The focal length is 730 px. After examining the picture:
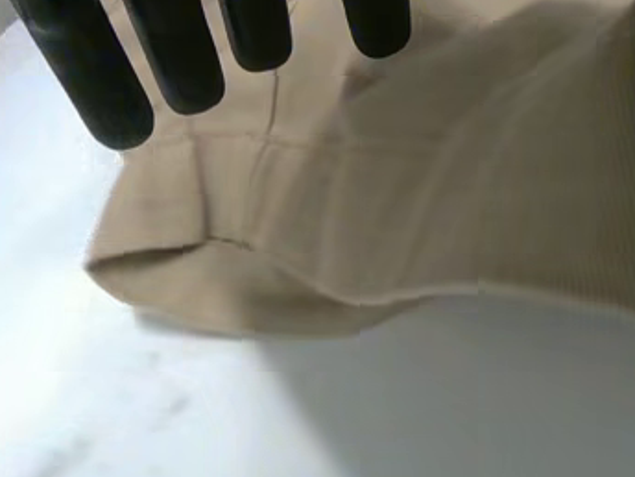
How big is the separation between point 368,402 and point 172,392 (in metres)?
0.067

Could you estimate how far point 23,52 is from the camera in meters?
0.587

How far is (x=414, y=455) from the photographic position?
162 millimetres

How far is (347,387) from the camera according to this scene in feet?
0.595

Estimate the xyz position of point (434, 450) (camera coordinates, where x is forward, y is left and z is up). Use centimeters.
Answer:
(16.0, -2.6, -4.7)

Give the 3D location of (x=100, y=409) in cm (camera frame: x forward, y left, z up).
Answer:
(22.9, 6.7, -5.3)

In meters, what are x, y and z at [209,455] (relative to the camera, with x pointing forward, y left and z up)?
(0.192, 0.028, -0.057)

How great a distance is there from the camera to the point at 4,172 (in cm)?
42.3

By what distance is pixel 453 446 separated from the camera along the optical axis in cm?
15.8

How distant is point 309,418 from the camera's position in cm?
18.2

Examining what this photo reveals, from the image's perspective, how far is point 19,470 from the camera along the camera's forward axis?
0.233 meters

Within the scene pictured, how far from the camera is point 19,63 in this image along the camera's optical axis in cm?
57.3

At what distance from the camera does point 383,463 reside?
164 mm

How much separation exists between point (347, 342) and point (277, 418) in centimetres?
2.6
